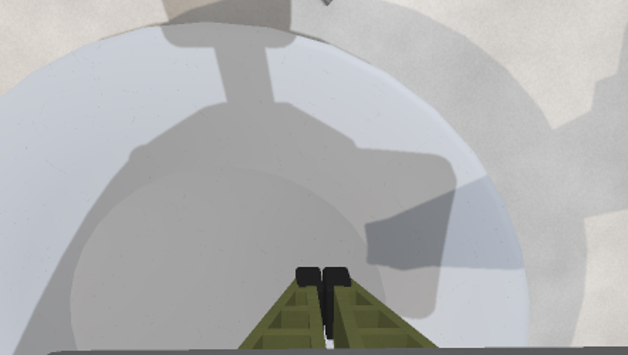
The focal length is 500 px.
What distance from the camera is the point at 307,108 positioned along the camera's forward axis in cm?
16.7

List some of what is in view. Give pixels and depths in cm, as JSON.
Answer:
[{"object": "plate", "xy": [198, 209], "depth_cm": 18.4}]

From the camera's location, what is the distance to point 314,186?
18.3 cm

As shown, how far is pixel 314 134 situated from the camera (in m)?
0.173

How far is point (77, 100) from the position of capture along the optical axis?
16.0 centimetres

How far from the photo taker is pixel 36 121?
0.160 metres

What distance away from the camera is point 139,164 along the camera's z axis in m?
0.177

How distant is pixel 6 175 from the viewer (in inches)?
6.51
